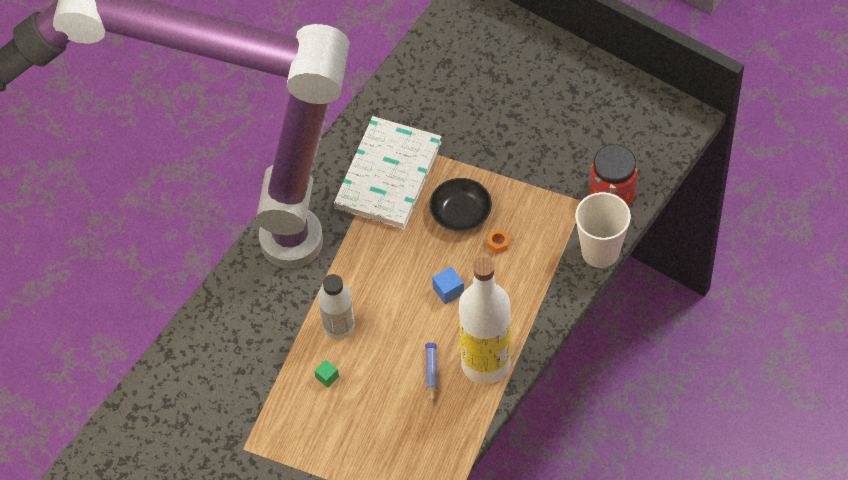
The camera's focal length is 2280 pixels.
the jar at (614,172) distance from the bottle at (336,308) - 1.6 ft
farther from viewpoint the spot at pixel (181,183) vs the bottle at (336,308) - The spot at pixel (181,183)
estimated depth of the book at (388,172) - 12.1 ft
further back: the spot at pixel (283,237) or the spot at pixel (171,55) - The spot at pixel (171,55)
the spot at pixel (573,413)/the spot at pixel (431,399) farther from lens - The spot at pixel (573,413)
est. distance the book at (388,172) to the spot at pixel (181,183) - 2.8 ft
